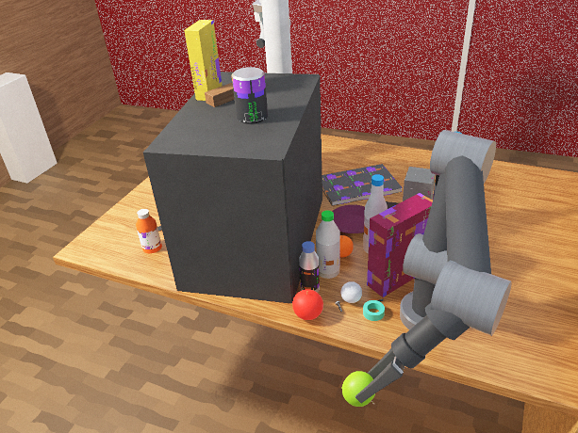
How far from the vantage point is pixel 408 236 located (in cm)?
126.3

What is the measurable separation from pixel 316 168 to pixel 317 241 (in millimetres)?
266

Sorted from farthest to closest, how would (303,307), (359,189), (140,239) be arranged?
(359,189)
(140,239)
(303,307)

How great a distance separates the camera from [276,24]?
59.92 inches

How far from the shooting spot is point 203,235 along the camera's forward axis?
125.0 cm

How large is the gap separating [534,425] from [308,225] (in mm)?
936

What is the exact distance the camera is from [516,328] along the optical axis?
121.7cm

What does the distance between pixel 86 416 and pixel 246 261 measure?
117.1cm

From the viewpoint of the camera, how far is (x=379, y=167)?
70.94 inches

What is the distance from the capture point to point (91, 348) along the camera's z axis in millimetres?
2260

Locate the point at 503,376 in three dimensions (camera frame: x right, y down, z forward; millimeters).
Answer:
(454, 337, 1115)

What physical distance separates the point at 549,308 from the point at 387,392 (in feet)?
2.96

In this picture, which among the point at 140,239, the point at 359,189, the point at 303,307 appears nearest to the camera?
the point at 303,307

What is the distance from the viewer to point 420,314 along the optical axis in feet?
3.99

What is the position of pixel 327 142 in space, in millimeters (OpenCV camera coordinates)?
(146, -278, 1996)

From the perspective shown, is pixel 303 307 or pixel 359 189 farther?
pixel 359 189

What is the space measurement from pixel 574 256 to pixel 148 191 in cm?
130.2

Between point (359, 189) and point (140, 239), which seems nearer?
point (140, 239)

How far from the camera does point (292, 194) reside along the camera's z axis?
120.7 centimetres

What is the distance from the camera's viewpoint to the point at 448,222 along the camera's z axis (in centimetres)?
98.3

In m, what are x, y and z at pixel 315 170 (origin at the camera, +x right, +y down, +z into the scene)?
(0.075, -0.129, 1.501)

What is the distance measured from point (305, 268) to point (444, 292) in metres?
0.48
